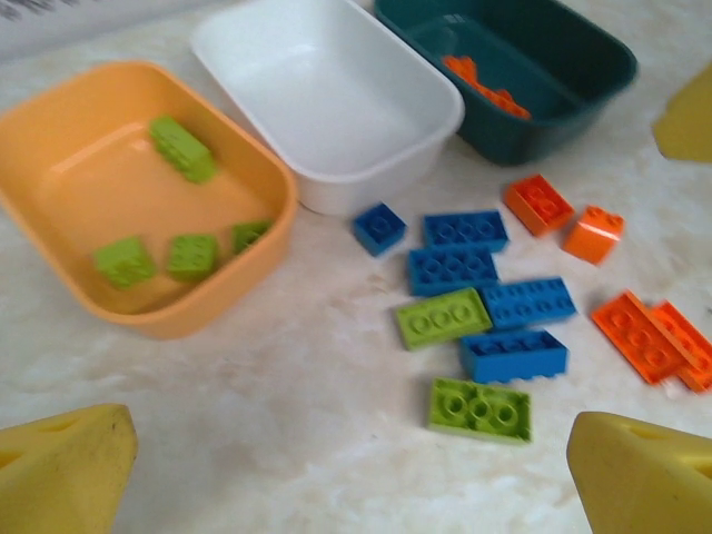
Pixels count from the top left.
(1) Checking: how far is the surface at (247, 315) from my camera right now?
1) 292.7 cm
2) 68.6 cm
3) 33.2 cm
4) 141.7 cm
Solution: 3)
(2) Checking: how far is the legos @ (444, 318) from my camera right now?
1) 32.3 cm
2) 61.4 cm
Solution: 1)
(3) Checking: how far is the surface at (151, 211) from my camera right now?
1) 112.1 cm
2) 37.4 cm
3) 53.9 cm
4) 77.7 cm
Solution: 2)
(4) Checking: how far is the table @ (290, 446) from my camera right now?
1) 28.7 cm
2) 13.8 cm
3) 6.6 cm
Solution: 1)
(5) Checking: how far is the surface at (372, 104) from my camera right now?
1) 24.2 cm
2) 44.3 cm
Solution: 2)
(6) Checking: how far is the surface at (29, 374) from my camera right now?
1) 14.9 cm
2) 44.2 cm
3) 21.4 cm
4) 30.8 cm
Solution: 4)
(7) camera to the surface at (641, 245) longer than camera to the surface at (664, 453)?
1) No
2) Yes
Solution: 2)
